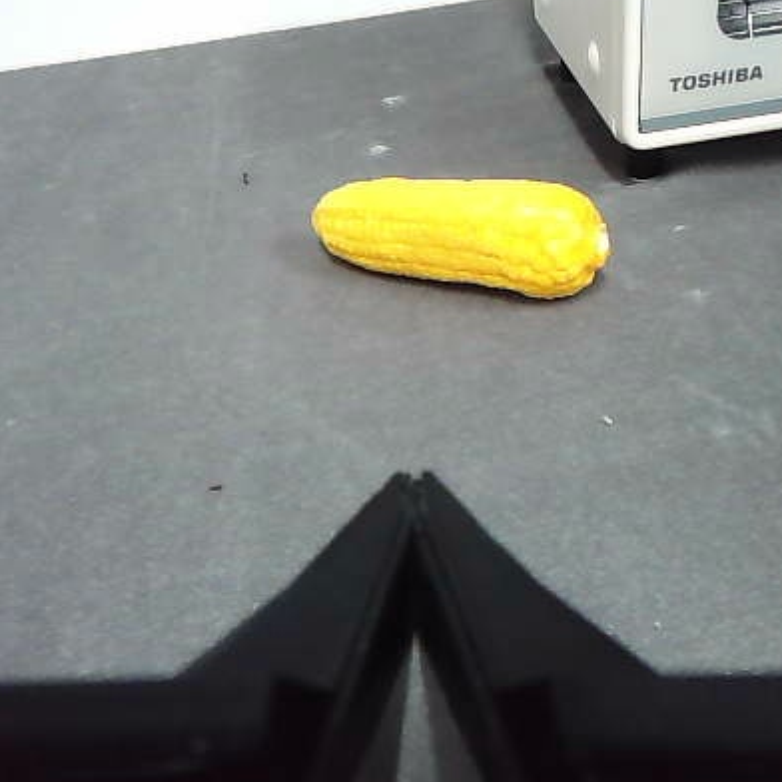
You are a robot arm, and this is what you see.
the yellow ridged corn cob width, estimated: 4.1 centimeters
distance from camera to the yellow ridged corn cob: 34.2 centimeters
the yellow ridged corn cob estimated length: 13.0 centimeters
